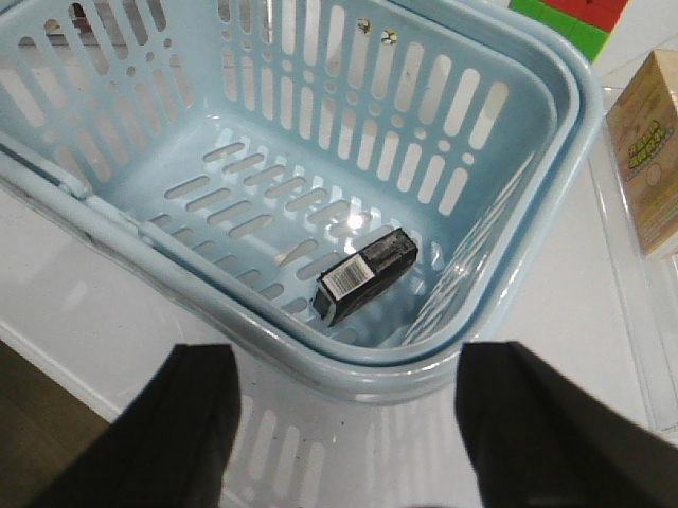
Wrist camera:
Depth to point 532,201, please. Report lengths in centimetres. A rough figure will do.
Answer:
23 centimeters
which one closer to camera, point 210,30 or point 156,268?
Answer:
point 156,268
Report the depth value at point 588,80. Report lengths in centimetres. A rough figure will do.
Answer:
27 centimeters
